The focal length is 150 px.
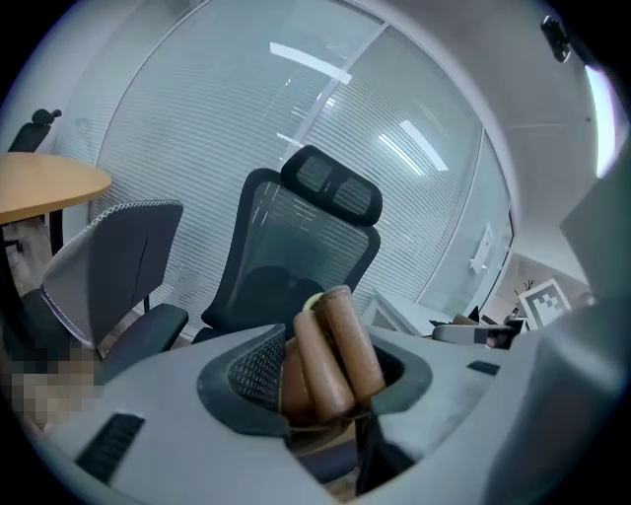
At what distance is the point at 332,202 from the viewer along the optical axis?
497 mm

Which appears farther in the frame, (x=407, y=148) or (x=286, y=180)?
(x=407, y=148)

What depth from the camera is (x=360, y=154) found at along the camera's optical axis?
0.57 metres

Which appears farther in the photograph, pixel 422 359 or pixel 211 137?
pixel 211 137

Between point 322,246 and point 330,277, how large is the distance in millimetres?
118

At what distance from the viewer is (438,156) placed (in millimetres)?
638

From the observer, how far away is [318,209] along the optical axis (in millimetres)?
498

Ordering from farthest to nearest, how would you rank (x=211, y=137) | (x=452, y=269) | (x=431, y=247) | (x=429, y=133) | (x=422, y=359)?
(x=452, y=269) > (x=431, y=247) > (x=429, y=133) > (x=211, y=137) > (x=422, y=359)

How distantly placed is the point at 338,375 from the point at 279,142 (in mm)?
661

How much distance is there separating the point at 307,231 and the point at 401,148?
64.6 cm

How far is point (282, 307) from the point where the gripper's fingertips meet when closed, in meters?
0.41

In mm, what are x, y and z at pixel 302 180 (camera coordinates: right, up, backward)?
(-42, 230, -445)

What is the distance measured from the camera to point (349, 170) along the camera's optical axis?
50.2cm

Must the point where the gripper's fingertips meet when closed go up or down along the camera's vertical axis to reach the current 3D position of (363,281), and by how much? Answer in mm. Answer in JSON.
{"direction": "down", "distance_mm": 104}

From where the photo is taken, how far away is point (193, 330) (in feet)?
1.99

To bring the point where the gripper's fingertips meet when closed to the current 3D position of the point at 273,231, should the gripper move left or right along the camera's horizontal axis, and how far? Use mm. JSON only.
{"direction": "left", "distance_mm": 138}

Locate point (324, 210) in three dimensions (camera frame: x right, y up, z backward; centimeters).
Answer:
(3.3, 14.5, -50.6)

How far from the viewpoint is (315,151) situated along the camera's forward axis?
0.44 meters

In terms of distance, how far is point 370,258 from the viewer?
572mm

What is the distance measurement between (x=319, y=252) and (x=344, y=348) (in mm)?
443

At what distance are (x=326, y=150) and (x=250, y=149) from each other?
0.30 meters

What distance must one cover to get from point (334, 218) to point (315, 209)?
7.5 centimetres

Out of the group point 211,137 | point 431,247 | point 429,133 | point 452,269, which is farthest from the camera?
point 452,269

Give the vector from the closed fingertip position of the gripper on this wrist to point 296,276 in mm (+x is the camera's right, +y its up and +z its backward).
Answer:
(-71, -28, -375)

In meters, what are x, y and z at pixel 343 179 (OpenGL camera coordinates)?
(0.100, 0.259, -0.488)

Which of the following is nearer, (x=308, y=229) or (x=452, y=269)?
(x=308, y=229)

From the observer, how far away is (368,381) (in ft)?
0.19
